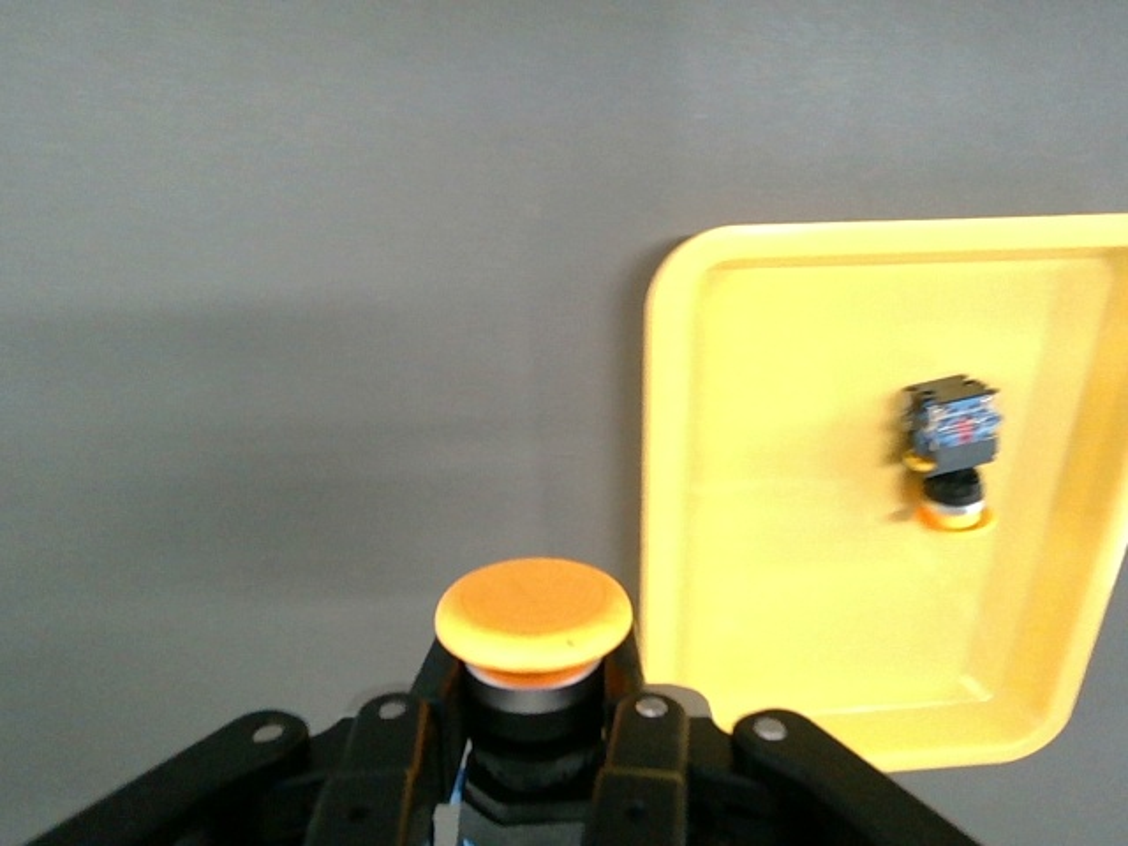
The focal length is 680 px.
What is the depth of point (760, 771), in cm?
10.2
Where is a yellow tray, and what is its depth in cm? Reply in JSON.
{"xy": [801, 591], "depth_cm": 40.1}
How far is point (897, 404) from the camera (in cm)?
35.8
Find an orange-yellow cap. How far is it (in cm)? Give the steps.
Position in the image: (531, 621)
Endpoints: (436, 622), (631, 622)
Size in the image = 631 - 436 = 195 px
True size: about 3.9 cm
Depth = focal length * true size / size in the image = 680 * 3.9 / 195 = 13.6 cm
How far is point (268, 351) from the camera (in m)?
0.330
